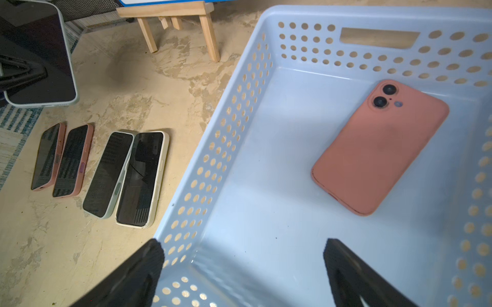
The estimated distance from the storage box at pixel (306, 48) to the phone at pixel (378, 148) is 5.8 in.
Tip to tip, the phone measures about 6.0 in.
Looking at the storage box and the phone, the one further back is the storage box.
